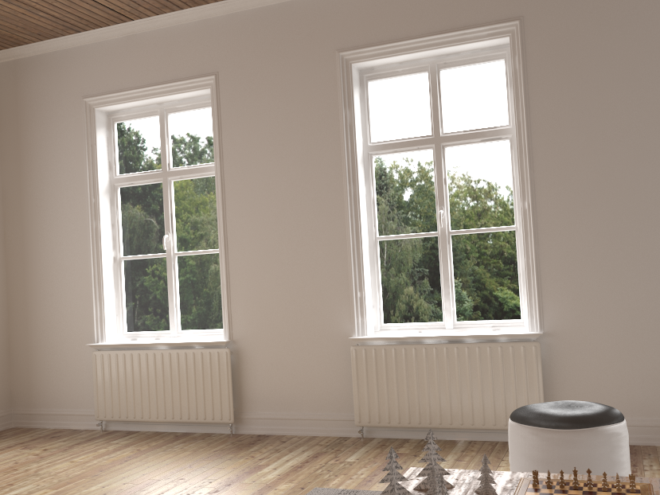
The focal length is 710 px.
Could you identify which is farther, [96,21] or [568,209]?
[96,21]

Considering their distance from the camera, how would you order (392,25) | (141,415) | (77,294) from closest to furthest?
(392,25)
(141,415)
(77,294)

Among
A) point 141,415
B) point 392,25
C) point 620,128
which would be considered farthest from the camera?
point 141,415

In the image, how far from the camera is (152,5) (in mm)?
5108

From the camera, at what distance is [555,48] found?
14.0 feet

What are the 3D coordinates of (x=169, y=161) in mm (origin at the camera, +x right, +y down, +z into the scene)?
(-1247, -673, 5545)

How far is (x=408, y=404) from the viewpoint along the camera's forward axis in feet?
14.8

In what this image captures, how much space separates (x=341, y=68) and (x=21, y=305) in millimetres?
3284

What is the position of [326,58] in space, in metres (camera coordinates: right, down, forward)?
(-0.03, -1.29, 4.85)

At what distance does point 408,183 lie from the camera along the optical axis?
483 cm

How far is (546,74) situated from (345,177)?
4.70 feet

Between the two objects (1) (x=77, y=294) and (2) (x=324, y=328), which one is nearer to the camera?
(2) (x=324, y=328)

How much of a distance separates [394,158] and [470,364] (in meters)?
1.50

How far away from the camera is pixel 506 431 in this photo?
4.34 metres

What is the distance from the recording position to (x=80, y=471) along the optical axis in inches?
167

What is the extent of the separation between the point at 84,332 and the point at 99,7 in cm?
245

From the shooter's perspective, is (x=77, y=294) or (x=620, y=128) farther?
(x=77, y=294)

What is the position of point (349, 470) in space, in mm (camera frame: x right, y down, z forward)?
(106, 1237, 3893)

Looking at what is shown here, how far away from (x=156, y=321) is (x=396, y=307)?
1980 mm

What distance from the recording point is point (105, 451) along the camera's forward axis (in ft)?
15.5

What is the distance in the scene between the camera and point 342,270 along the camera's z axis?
477 centimetres

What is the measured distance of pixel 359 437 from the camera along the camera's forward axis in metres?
4.68

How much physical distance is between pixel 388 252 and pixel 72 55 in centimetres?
302
